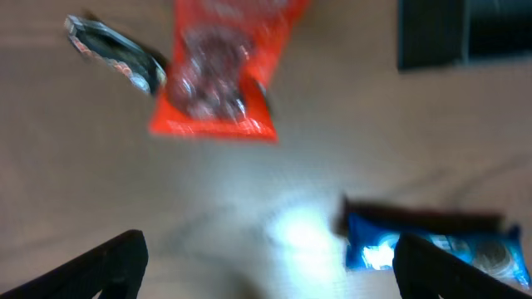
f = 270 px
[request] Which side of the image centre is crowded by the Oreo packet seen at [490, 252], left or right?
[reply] Right
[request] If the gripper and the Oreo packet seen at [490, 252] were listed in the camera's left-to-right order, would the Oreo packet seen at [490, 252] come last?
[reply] Yes
